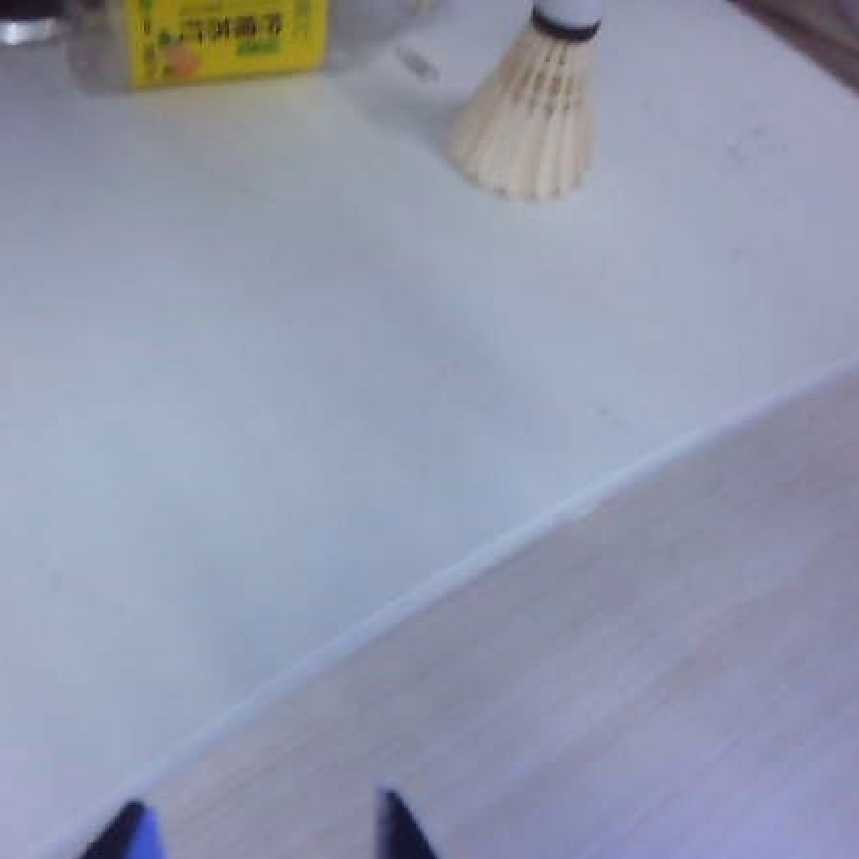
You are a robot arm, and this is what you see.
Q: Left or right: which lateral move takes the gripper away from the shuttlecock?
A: left
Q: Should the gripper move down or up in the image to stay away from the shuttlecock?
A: down
